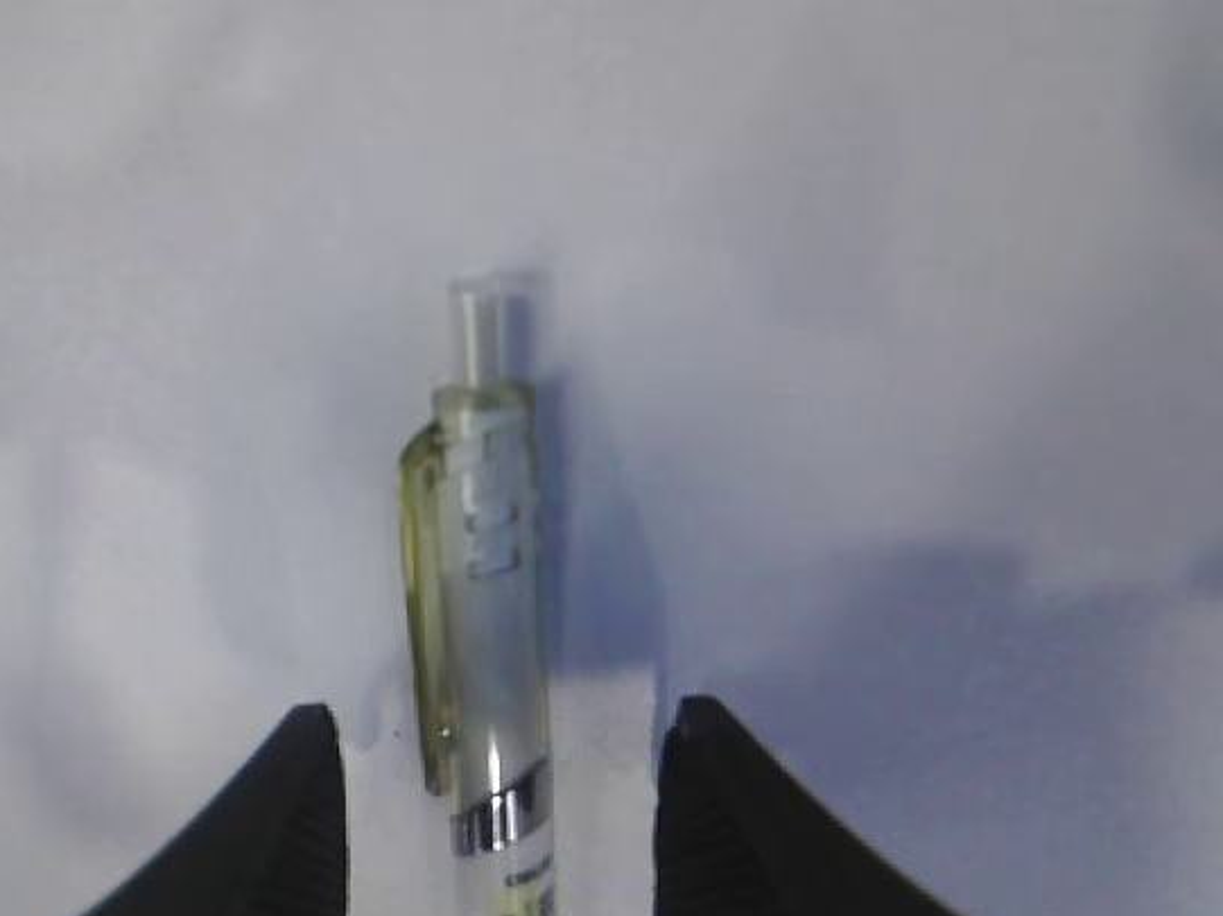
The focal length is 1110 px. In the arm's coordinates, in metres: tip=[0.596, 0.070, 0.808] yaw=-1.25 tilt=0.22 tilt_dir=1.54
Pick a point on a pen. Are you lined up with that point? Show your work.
Pen: at (496, 749)
Where the gripper would land: (494, 727)
Error right in the picture ≈ 0.000 m
Error up in the picture ≈ -0.002 m
Picture right, in the arm's axes = (cos(yaw), sin(yaw)) = (cos(-1.25), sin(-1.25)) = (0.315, -0.949)
Picture up, in the arm's axes = (-sin(yaw), cos(yaw)) = (0.949, 0.315)
Move = error right * picture right + error up * picture up = 0.000 * (0.315, -0.949) + (-0.002) * (0.949, 0.315) = (-0.002, -0.001) m
Goal = tip + move = (0.596, 0.070) + (-0.002, -0.001) = (0.594, 0.069) m
Distance to move = sqrt((-0.002)^2 + (-0.001)^2) = 0.002 m
Lined up (within 0.02 m)? 0.002 < 0.02, so yes
